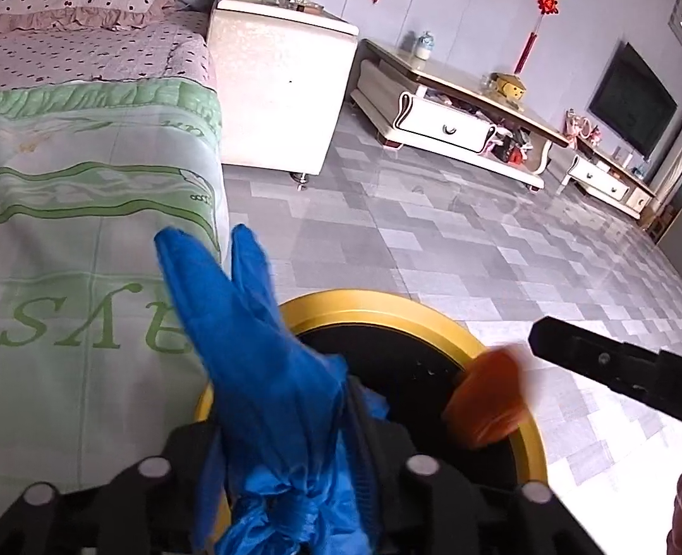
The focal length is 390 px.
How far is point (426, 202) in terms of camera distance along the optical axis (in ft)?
5.393

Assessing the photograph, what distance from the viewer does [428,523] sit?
61mm

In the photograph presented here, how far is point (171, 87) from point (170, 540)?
0.712m

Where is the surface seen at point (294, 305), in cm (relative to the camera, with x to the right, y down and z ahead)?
(-3.4, 2.1, 28.2)

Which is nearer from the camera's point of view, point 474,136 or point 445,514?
point 445,514

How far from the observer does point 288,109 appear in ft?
3.839

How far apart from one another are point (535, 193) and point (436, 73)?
1128mm

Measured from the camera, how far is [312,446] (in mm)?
103

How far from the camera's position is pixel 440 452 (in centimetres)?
31.9

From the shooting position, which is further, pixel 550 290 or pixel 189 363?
pixel 550 290

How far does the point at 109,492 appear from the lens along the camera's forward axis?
0.058 meters

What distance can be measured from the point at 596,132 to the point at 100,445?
13.410 feet

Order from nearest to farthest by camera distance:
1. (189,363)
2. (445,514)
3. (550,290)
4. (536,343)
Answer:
(445,514) < (536,343) < (189,363) < (550,290)

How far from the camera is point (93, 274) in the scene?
0.268 metres

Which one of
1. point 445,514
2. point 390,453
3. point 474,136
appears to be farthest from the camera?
point 474,136

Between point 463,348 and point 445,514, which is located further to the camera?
point 463,348

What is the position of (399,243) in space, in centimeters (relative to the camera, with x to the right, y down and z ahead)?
(20.3, -11.5, 132.8)

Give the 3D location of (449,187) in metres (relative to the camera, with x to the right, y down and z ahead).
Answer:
(0.555, -0.450, 1.876)

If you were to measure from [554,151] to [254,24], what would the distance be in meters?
3.049

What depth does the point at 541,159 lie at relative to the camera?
2.337 meters

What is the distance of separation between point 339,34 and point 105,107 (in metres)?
0.838

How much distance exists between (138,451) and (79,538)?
0.536 ft

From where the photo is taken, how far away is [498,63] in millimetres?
2376
